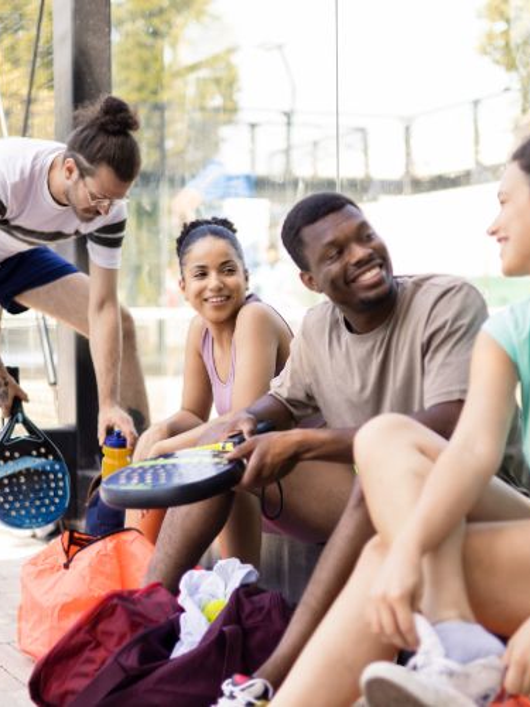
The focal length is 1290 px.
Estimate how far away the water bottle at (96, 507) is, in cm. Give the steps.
Edges: (113, 430), (103, 536)
Actual size ≈ 32.9 cm
Apparent size = √((113 - 103)² + (536 - 430)²) = 106 px
Distance from the camera = focal length × actual size / apparent size = 1290 × 32.9 / 106 = 400.4 cm
